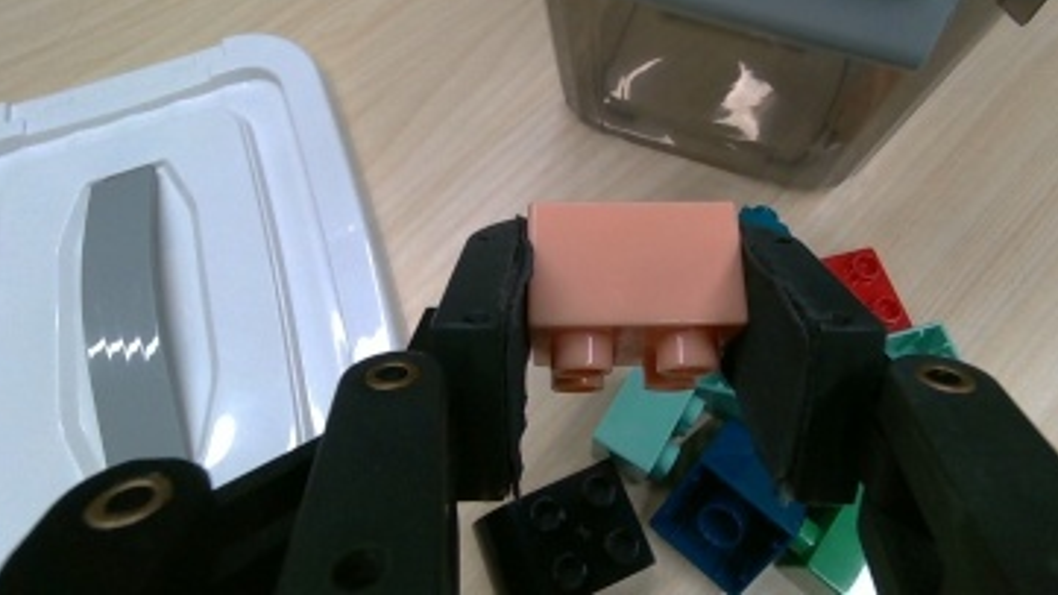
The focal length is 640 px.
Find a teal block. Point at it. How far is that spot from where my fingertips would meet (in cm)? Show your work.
Where the fingertips would meet: pixel (628, 285), depth ≈ 11.4 cm
Teal block: pixel (649, 417), depth ≈ 18.4 cm
Ahead = object depth - fingertip depth = 18.4 - 11.4 = 7.0 cm
Right of the fingertips ≈ 1.2 cm
Down from the fingertips ≈ 4.3 cm
Distance = √(ahead² + right² + down²) = √(7.0² + 1.2² + 4.3²) = 8.3 cm
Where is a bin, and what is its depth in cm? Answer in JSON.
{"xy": [766, 16], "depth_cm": 13.9}
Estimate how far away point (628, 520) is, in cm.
18.1
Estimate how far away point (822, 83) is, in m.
0.185
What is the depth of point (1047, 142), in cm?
26.3
